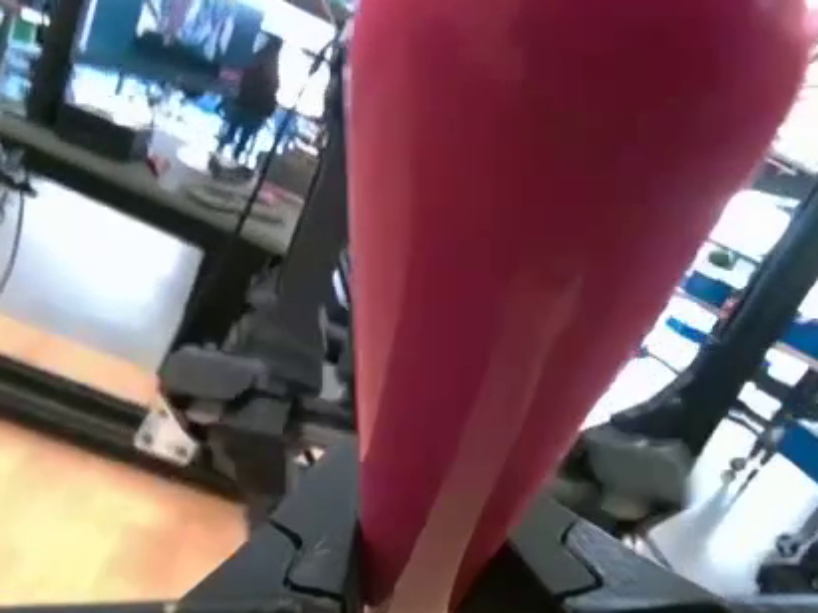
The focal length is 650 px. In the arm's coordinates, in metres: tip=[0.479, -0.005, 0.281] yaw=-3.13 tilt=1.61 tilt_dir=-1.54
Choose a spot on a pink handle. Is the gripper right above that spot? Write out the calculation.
Pink handle: pixel (566, 112)
Going straight down, the gripper lands: below the picture
Offset right in the picture ≈ -0.017 m
Offset up in the picture ≈ -0.056 m, after correcting for the viewing angle (in raw pixels, the point is above the landing spot)
Picture right, in the arm's axes = (cos(yaw), sin(yaw)) = (cos(-3.13), sin(-3.13)) = (-1.000, -0.012)
Picture up, in the arm's axes = (-sin(yaw), cos(yaw)) = (0.012, -1.000)
Move = offset right · picture right + offset up · picture up = -0.017 · (-1.000, -0.012) + (-0.056) · (0.012, -1.000) = (0.016, 0.056) m
New position = tip + move = (0.479, -0.005) + (0.016, 0.056) = (0.495, 0.051) m
Distance to move = √(0.016² + 0.056²) = 0.058 m
Lined up (within 0.02 m)? 0.058 ≥ 0.02, so no
